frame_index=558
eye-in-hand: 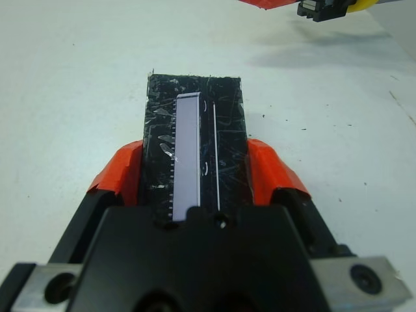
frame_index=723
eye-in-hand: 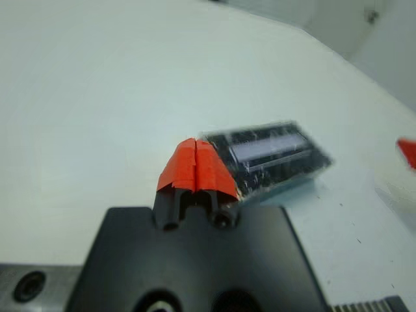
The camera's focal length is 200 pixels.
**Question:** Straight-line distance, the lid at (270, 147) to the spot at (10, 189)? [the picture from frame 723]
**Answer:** 18 centimeters

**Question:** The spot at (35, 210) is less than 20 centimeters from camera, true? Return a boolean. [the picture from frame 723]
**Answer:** true

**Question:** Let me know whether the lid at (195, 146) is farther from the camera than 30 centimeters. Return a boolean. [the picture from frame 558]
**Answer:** false

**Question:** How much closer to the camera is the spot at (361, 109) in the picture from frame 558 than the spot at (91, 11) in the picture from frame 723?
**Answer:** 15 centimeters

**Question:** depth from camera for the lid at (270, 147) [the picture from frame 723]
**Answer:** 17 centimeters

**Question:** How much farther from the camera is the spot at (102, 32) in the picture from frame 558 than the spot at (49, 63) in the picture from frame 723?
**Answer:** 4 centimeters

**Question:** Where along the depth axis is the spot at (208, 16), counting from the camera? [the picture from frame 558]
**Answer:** 23 centimeters

